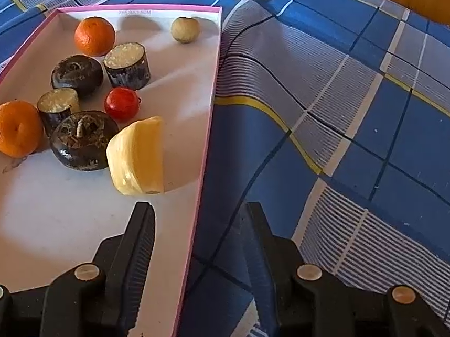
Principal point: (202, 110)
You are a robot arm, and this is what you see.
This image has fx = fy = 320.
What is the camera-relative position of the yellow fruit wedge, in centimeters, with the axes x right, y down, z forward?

(-3.5, 1.4, 18.1)

